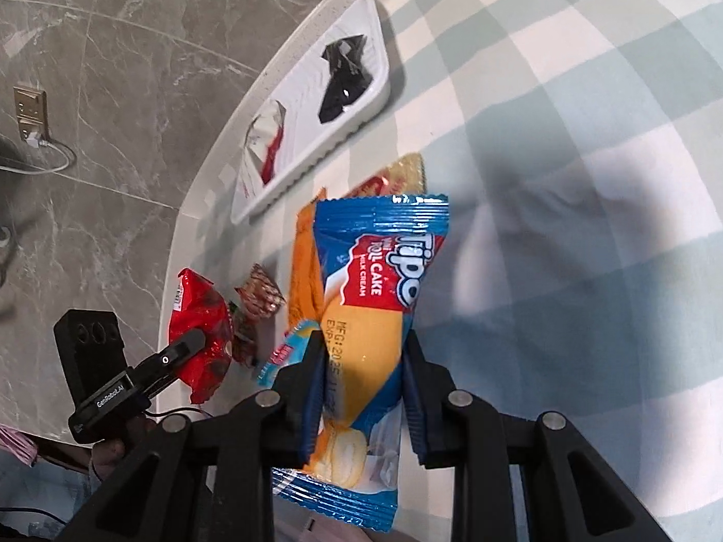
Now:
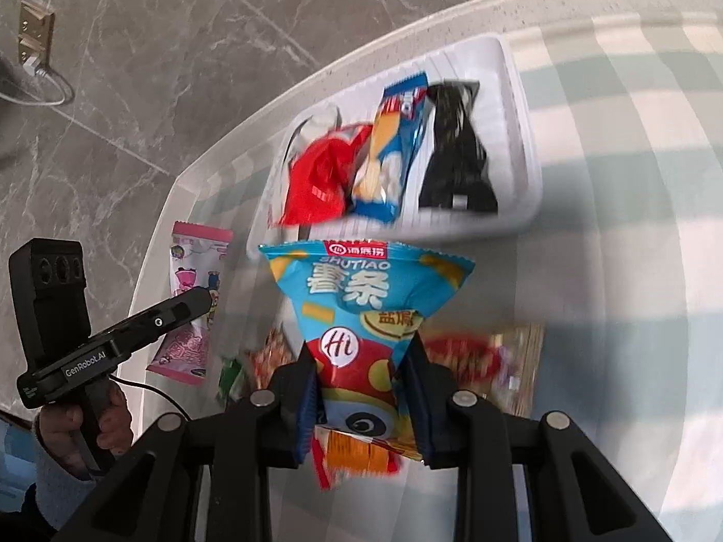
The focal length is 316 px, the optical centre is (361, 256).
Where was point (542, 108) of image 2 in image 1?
[406, 28]
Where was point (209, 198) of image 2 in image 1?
[208, 215]
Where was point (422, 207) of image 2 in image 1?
[325, 122]
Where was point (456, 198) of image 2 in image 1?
[345, 107]
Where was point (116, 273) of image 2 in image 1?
[142, 298]
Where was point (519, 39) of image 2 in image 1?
out of view
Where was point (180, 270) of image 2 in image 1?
moved
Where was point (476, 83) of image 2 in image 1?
[360, 36]
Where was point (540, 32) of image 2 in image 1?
out of view
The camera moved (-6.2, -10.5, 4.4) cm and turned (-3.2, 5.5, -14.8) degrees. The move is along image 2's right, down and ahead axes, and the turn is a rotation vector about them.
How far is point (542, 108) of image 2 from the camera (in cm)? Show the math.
Match in image 1: (406, 28)
Lens distortion: too large to triangulate
Depth by eye ≈ 19.3 cm
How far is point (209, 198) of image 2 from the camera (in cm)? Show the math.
Match in image 1: (208, 215)
Lens distortion: too large to triangulate
Depth by eye ≈ 53.9 cm
